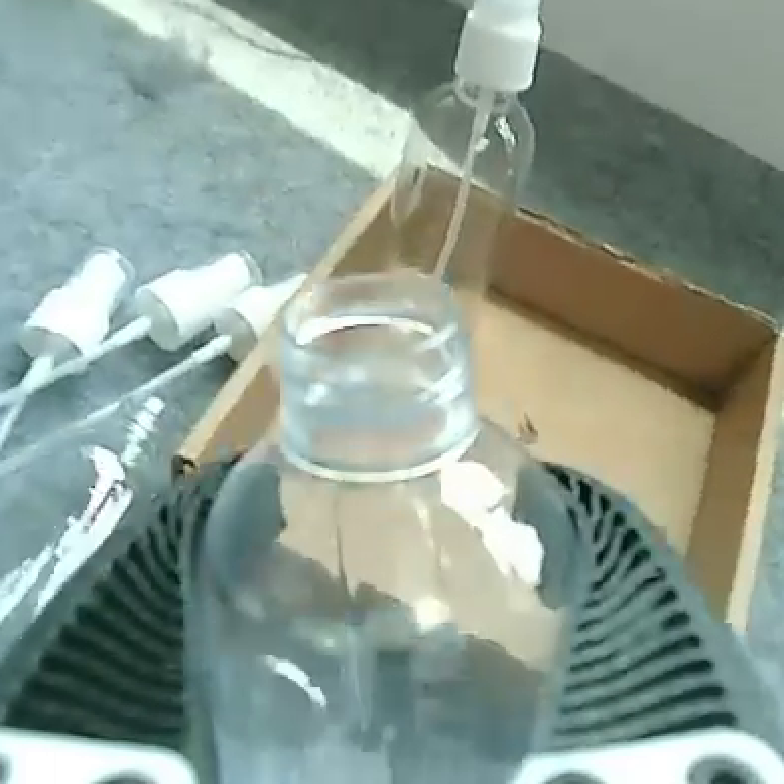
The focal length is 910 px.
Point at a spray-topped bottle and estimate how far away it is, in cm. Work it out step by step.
Location: (470, 148)
Opposite edges: (425, 96), (533, 127)
Size in pixels = √((533 − 425)² + (127 − 96)²) = 112 px
Actual size ≈ 3.5 cm
Depth = focal length × actual size / size in pixels = 910 × 3.5 / 112 = 28.4 cm
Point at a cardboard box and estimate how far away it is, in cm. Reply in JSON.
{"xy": [635, 379], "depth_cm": 34.4}
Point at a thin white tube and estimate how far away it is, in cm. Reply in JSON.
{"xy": [138, 329], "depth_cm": 29.8}
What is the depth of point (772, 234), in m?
0.427
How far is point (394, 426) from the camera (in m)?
0.097
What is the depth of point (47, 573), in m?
0.253
